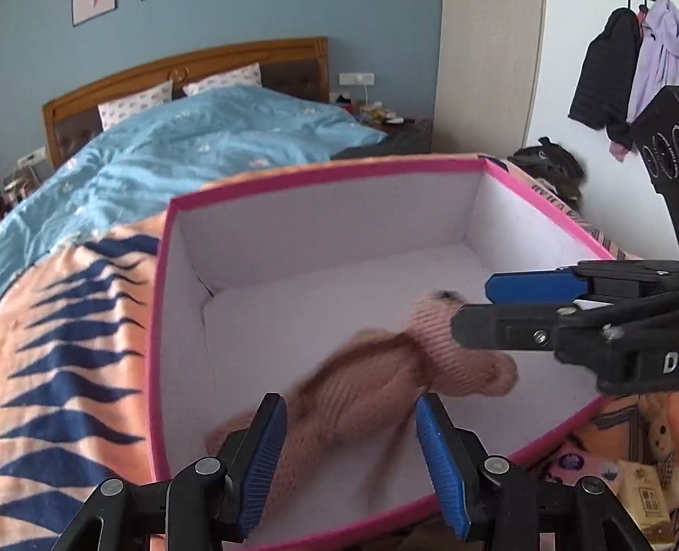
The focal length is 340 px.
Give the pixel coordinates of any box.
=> 296,179
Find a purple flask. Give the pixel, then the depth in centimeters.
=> No purple flask in view, so I can't say.
